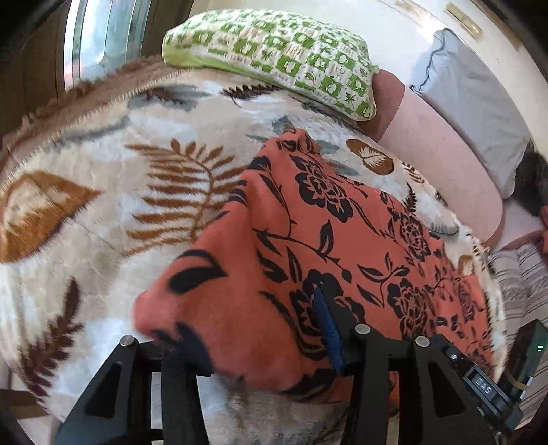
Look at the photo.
Point [300, 122] or point [183, 108]: which one is nearer the camera?
Answer:
point [183, 108]
Point [307, 87] or point [129, 127]: which one is nearer the camera?
Answer:
point [129, 127]
Point [299, 280] or point [216, 170]: which one is nearer the camera?
Answer:
point [299, 280]
What's the range from the camera to point [232, 125]? Answer in inches.
Answer:
10.0
